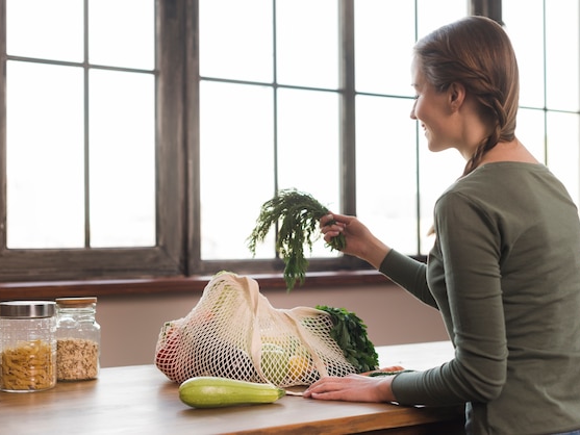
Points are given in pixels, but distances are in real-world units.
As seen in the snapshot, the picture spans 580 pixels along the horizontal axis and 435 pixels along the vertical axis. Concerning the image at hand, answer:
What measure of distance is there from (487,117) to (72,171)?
1.65 meters

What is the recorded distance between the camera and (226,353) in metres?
1.55

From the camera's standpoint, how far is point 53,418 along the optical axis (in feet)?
4.27

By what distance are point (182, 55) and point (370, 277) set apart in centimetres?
111

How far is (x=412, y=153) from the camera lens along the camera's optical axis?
136 inches

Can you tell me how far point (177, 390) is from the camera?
1.57 meters

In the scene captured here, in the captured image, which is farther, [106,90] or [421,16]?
[421,16]

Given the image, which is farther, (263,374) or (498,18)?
(498,18)

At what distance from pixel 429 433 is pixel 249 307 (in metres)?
0.43

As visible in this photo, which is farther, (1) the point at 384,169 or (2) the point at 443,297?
(1) the point at 384,169

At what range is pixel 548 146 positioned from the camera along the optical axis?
12.5ft

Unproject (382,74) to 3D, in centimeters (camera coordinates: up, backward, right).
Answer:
(61, -341, 40)

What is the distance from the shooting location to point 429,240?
3463 millimetres

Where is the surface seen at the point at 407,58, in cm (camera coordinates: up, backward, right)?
(70, -351, 52)

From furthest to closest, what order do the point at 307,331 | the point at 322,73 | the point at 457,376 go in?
the point at 322,73, the point at 307,331, the point at 457,376

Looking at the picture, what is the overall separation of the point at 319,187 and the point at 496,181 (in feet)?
6.12

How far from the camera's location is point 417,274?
1812mm

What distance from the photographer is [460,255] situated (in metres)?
1.30

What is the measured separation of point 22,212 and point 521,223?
179 centimetres

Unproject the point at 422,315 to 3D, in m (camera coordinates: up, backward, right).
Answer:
(-0.41, -3.31, 0.55)

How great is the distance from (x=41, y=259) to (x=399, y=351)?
1247 mm

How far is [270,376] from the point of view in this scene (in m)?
1.55

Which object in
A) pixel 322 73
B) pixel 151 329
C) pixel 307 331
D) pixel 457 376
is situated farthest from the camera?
pixel 322 73
